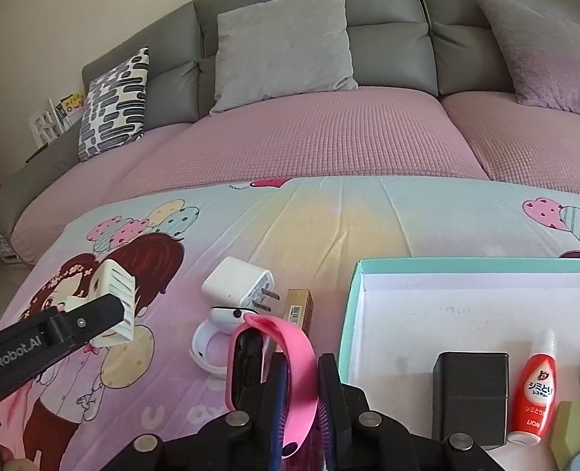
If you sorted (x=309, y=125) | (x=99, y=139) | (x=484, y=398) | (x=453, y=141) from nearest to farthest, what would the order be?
(x=484, y=398), (x=453, y=141), (x=309, y=125), (x=99, y=139)

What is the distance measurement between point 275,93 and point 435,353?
736 millimetres

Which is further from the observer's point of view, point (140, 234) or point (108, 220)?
point (108, 220)

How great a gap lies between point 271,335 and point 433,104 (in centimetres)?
72.2

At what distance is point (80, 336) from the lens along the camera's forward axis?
0.117 meters

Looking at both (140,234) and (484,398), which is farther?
(140,234)

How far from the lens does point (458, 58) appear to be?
2.148 feet

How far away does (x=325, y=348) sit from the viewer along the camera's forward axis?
18.9cm

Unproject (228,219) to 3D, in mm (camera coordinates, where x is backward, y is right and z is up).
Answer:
(-330, -68, 18)

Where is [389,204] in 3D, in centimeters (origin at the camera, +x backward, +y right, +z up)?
(-29.0, 9.9, 3.3)

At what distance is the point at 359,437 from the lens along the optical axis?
6.4 centimetres

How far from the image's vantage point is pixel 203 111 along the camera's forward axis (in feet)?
3.258

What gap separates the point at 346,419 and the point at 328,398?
0.039 feet

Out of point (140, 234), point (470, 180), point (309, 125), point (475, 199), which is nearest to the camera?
point (475, 199)

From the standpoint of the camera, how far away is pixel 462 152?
1.317 ft

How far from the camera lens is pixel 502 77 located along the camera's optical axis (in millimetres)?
595

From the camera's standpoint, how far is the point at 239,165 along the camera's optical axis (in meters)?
0.476

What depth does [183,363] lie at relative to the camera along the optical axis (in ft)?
0.668

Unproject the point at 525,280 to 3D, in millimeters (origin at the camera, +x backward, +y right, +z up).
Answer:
(-171, 175, -25)

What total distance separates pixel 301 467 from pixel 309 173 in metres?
0.360

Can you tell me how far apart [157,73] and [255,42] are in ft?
1.651

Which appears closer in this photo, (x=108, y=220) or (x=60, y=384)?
(x=60, y=384)
